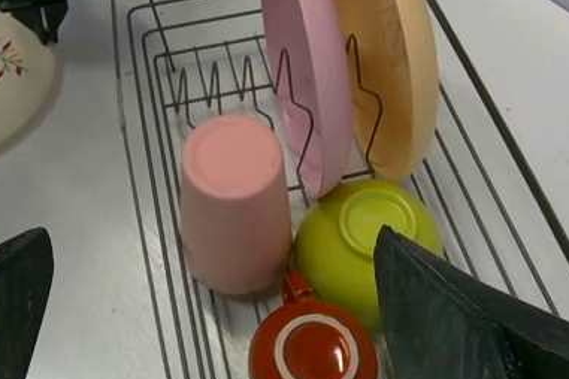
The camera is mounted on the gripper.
Which way should the dish rack located at <187, 18> slide to reach the nearer side edge of the photo, right or left?

Left.

If the image is split into two equal columns numbered 0 and 1 from the left, which holds the dish rack located at <187, 18>, column 1 or column 0?

Column 0.

